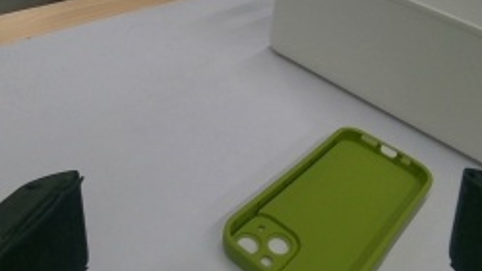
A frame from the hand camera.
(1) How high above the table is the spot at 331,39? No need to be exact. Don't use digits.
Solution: Four centimetres
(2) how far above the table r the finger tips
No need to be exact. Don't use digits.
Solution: Eleven centimetres
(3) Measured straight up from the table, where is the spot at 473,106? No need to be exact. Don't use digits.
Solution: Four centimetres
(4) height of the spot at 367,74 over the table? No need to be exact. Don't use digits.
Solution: Three centimetres
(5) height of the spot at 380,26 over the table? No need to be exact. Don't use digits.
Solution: Seven centimetres
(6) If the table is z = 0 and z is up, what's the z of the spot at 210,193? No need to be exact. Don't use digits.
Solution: Zero centimetres
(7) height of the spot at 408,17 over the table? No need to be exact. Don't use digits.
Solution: Eight centimetres
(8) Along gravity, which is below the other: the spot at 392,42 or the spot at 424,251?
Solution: The spot at 424,251
